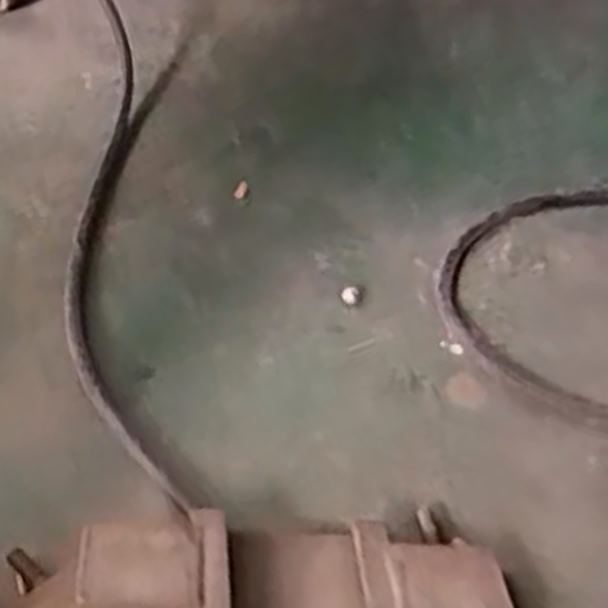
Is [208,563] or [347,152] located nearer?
[208,563]

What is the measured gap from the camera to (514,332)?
1.12m

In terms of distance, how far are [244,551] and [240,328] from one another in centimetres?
27.6

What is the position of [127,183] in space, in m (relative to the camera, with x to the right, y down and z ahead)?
(-0.221, -0.151, 1.273)

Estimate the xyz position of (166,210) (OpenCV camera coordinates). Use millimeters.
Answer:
(-169, -115, 1249)

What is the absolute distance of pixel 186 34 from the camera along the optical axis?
153.2cm

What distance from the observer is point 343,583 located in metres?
0.87

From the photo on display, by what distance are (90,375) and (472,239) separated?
48.0cm

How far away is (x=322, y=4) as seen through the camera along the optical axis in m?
1.61

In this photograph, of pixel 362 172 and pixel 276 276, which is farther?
pixel 362 172

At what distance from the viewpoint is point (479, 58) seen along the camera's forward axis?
1.56 metres

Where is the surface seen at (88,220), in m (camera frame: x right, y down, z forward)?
(-0.256, -0.099, 1.211)

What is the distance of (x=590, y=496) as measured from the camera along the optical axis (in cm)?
100.1

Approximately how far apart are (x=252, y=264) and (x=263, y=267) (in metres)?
0.01

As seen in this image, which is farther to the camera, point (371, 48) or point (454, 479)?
point (371, 48)

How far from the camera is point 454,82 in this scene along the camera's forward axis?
4.889 feet

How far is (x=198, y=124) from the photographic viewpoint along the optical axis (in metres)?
1.39

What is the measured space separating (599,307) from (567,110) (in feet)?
1.38

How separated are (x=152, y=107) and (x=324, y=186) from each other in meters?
0.29

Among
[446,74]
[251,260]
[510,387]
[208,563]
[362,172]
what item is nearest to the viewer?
[208,563]

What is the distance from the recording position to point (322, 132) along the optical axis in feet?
4.55

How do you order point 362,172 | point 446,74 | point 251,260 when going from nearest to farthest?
1. point 251,260
2. point 362,172
3. point 446,74

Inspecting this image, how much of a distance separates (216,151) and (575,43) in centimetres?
61.5
